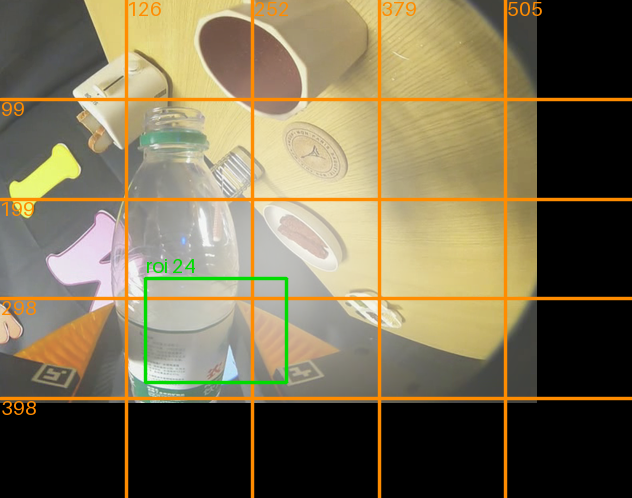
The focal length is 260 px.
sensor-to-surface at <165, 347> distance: 3.6 inches
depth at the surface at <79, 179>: 24.2 inches
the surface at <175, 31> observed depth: 11.2 inches
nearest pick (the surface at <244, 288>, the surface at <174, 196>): The surface at <174, 196>
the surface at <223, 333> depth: 4.4 inches
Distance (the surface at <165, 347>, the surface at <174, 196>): 3.0 inches
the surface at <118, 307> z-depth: 3.8 inches
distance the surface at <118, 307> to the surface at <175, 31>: 15.3 inches
